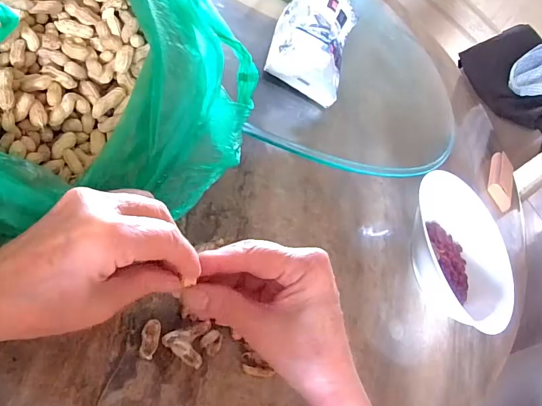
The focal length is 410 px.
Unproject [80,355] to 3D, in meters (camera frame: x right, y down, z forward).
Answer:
(-0.124, 0.106, 0.244)

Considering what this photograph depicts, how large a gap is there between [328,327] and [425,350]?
26.5cm

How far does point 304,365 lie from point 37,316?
0.146 meters

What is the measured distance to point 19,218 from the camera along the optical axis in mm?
200

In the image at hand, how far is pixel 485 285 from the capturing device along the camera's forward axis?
0.484m

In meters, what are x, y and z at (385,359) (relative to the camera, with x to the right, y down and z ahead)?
(0.126, 0.152, 0.387)

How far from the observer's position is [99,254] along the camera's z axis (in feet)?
0.539

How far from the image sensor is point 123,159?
10.04 inches

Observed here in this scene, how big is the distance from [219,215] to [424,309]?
0.276 meters

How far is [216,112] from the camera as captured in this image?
0.313 meters

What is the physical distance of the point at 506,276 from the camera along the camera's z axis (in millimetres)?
483

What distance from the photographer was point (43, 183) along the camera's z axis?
0.215 metres

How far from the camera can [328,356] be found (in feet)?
0.734

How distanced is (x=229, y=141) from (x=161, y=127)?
67mm

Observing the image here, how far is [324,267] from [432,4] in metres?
2.383

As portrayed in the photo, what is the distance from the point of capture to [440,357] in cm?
43.3

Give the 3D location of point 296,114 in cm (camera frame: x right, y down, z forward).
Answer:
(3.4, -10.3, 48.2)
